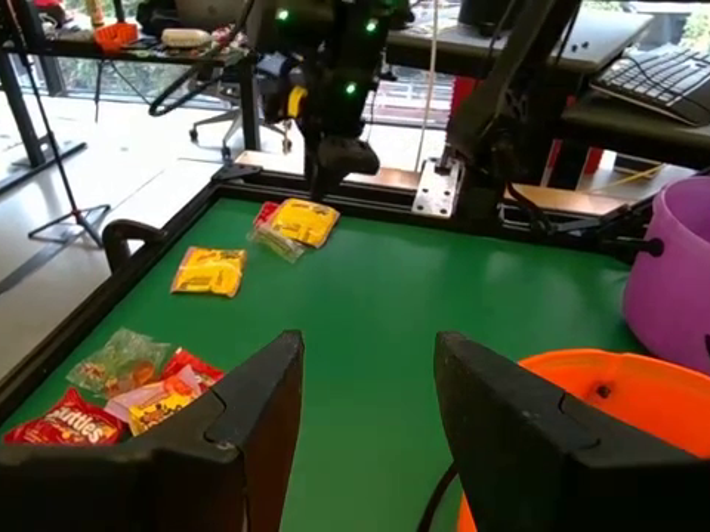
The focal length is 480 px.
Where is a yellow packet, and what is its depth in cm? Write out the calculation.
Pixel: (209, 274)
Endpoints: (179, 268), (241, 273)
Apparent size = sqrt((241 - 179)^2 + (273 - 268)^2) = 62 px
True size ≈ 7.2 cm
Depth = focal length * true size / apparent size = 480 * 7.2 / 62 = 55.7 cm
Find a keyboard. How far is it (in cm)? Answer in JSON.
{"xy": [695, 83], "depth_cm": 84.3}
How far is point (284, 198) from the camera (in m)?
0.675
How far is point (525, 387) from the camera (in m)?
0.075
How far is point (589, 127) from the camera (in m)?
0.832
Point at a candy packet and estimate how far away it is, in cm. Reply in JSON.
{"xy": [77, 423], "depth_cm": 36.6}
